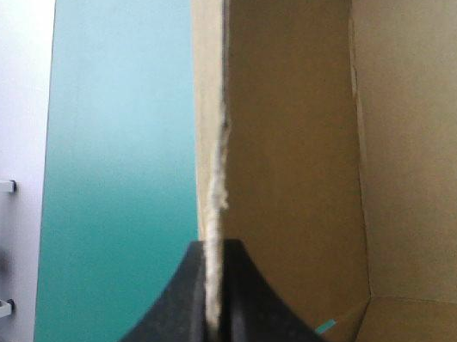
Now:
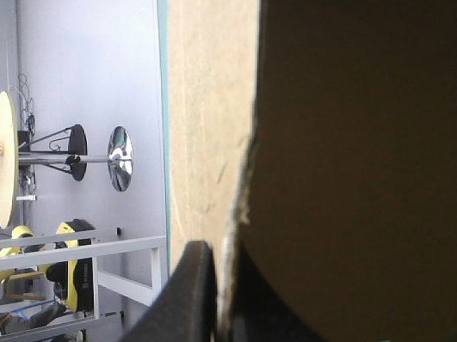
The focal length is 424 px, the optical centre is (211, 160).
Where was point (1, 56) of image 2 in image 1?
out of view
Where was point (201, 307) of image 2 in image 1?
on the gripper
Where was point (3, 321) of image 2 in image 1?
out of view
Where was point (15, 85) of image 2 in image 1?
out of view
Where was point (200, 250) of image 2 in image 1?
on the gripper
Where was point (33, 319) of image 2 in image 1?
out of view
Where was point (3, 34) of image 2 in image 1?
out of view
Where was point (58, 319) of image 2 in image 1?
out of view
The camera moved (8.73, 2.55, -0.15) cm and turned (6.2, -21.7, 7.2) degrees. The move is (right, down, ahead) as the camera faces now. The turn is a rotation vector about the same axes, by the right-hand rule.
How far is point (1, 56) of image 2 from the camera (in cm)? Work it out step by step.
In image 1: out of view, so can't triangulate
Estimated depth ~ 590.2 cm
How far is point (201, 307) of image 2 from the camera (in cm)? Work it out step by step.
In image 1: it moves with the camera, so can't triangulate
Estimated depth ~ 8.3 cm
